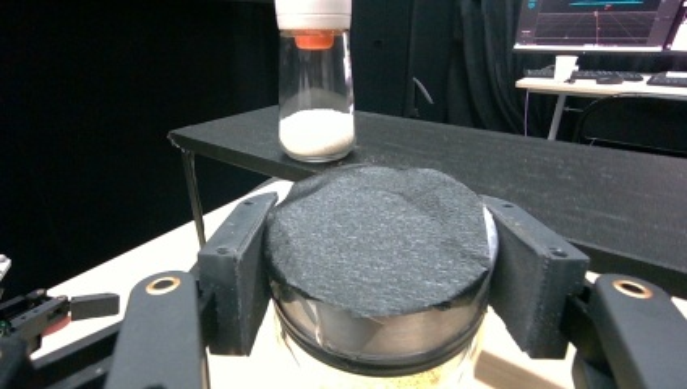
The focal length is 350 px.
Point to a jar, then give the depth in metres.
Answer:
[381,268], 0.061 metres

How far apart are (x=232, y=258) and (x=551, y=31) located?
1.996 meters

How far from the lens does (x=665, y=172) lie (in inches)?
10.66

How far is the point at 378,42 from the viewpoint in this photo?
1.665 m

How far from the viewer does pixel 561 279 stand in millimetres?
67

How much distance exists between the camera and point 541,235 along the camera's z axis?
74mm

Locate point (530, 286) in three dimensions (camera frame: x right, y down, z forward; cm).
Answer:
(3.8, 1.8, 7.0)

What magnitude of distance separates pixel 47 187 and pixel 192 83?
576 mm

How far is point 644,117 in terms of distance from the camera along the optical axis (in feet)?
3.373

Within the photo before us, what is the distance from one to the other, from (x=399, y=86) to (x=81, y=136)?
4.221 feet

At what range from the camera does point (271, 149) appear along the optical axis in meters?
0.323

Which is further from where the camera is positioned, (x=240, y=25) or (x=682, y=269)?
(x=240, y=25)

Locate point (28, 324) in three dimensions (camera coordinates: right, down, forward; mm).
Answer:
(-268, 112, 298)

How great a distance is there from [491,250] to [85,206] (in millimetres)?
1340

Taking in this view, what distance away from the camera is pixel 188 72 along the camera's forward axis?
129.1cm

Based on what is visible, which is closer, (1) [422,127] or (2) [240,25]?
(1) [422,127]

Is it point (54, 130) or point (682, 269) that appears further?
point (54, 130)

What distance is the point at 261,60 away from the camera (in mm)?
1596
